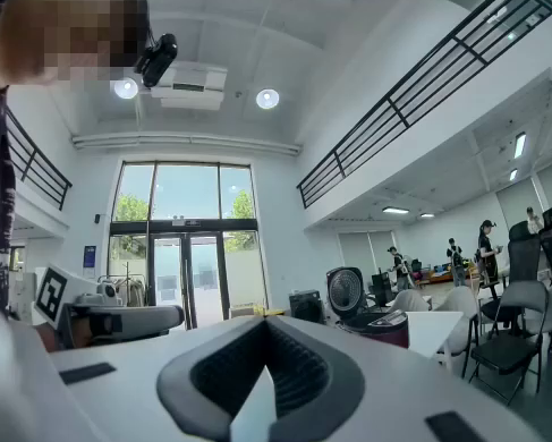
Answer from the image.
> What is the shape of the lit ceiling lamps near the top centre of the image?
Round
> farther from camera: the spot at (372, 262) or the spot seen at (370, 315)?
The spot at (372, 262).
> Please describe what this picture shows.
The picture shows a wide-angle view of a bright, high-ceilinged white room with tall glass doors, black balcony railings, chairs and several people standing on the right, with a pale surface and dark gripper parts in the foreground.
